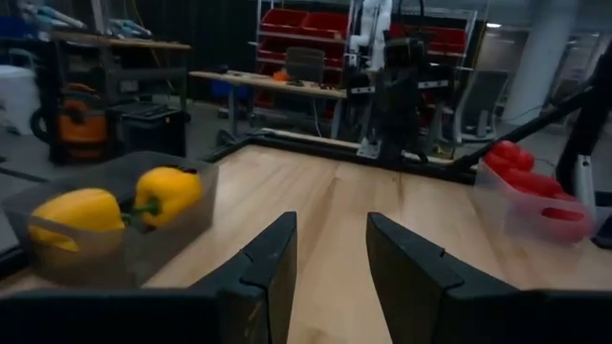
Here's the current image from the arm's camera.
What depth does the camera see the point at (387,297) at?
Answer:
approximately 9 cm
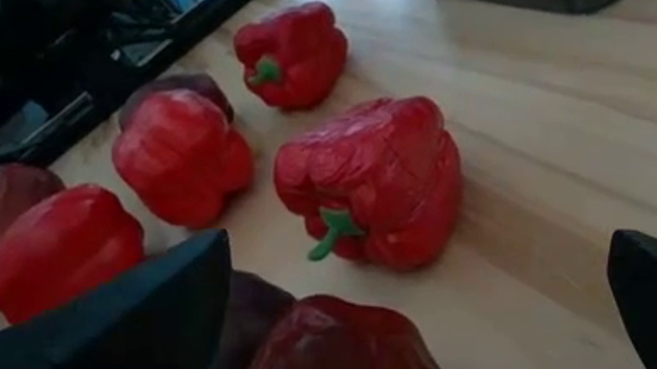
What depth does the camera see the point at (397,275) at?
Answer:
approximately 24 cm
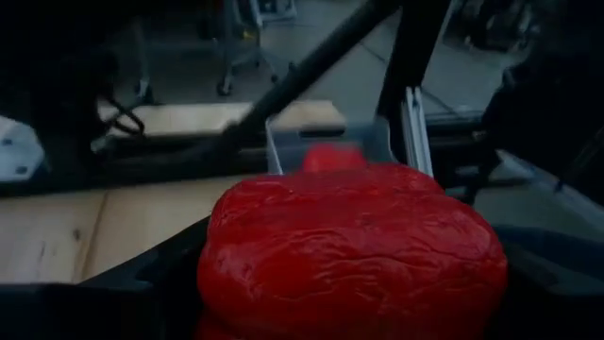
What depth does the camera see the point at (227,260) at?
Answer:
approximately 6 cm
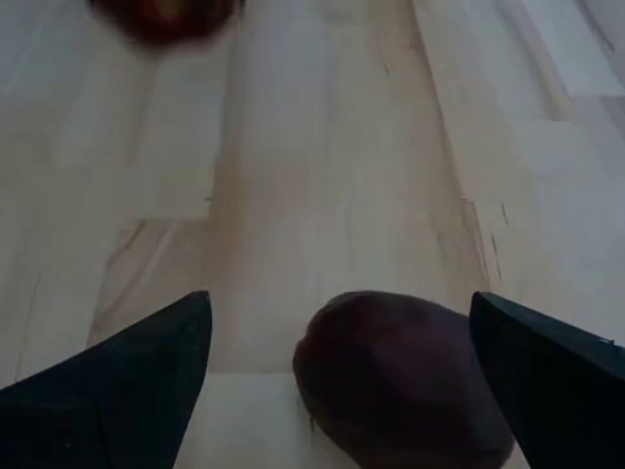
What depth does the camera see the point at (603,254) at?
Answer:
approximately 22 cm
